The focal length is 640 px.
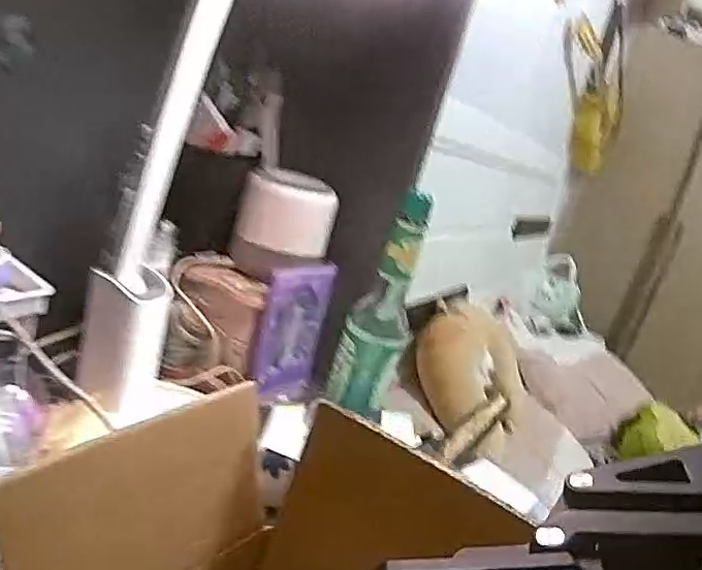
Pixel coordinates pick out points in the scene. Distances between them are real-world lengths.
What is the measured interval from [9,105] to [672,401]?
2.67m

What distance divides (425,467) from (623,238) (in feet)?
8.48

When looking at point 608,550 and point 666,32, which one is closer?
point 608,550

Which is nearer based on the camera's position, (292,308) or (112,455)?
(112,455)

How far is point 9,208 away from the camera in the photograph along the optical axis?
47.8 cm

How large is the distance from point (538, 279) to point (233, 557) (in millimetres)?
1918

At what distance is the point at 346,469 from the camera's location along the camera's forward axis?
0.26m

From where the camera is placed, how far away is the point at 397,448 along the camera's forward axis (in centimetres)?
24.7

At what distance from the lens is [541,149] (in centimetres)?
160.6

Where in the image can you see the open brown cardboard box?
[128,514]

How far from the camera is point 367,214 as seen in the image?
0.63m

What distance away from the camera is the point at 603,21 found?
1982mm

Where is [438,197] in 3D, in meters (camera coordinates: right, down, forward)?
(0.145, -0.147, 1.043)

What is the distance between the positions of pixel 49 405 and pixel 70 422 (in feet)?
0.07

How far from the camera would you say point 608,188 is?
2.55 m

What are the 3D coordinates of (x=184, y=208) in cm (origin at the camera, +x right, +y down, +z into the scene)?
(-15.7, -7.8, 59.8)

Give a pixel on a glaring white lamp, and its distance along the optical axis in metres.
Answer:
(190, 91), 0.409 metres

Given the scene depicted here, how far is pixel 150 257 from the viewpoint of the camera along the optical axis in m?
0.50

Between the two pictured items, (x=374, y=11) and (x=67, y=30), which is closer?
(x=67, y=30)
